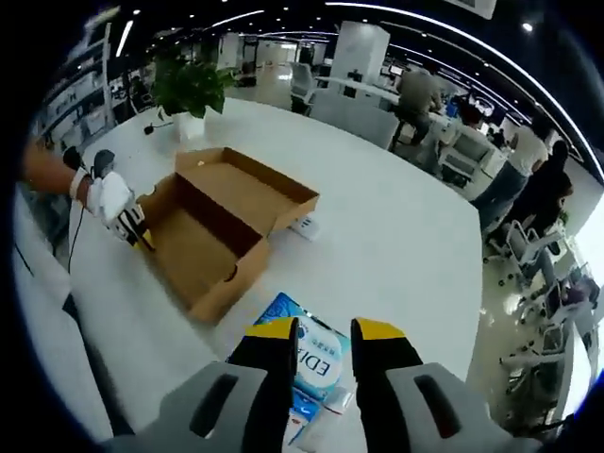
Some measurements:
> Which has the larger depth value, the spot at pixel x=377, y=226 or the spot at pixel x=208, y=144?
The spot at pixel x=208, y=144
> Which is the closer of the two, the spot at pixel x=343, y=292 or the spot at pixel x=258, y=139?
The spot at pixel x=343, y=292
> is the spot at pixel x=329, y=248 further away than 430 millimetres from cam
No
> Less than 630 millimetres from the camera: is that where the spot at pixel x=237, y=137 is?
Yes
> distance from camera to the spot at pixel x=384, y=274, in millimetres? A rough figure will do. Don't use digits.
Two hundred seventeen millimetres
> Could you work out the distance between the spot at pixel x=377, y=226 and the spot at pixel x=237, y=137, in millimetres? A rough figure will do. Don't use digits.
Four hundred twenty-one millimetres
